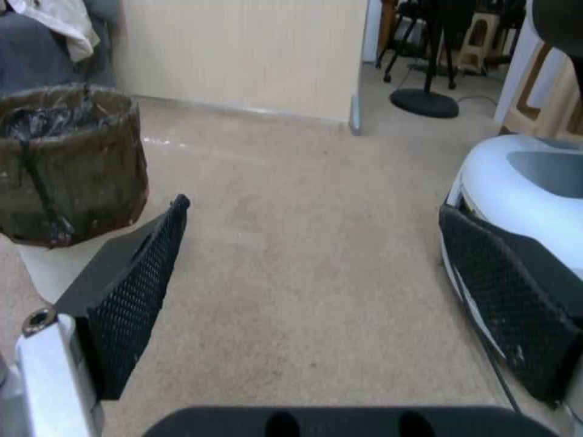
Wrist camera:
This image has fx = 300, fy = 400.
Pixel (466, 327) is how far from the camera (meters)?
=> 0.557 meters
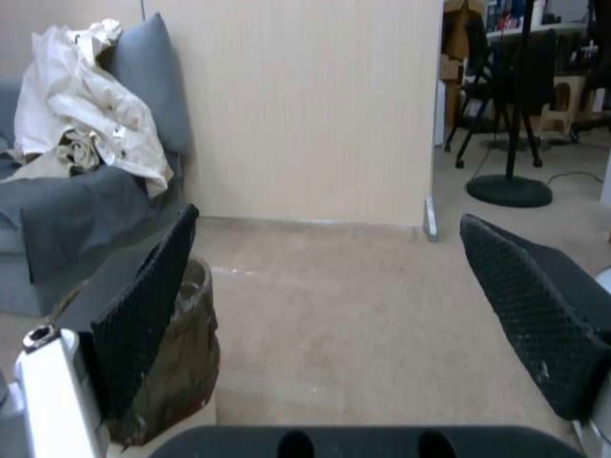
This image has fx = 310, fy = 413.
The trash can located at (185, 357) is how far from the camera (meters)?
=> 0.482 meters
